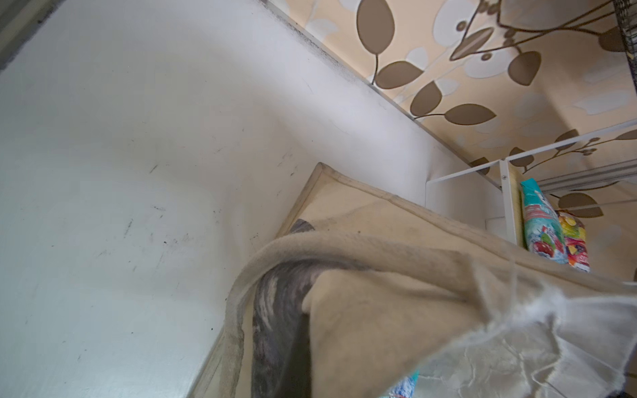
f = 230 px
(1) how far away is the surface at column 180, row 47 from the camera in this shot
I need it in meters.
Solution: 0.318m.
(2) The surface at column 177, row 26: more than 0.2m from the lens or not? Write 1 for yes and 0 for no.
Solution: 1
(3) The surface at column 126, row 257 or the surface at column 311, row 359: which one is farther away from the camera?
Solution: The surface at column 126, row 257.
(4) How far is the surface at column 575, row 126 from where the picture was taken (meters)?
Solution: 0.553m.
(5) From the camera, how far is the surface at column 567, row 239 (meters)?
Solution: 0.450m.
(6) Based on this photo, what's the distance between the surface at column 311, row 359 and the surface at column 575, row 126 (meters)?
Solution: 0.818m.
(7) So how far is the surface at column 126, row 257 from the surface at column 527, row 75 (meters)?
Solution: 0.742m.
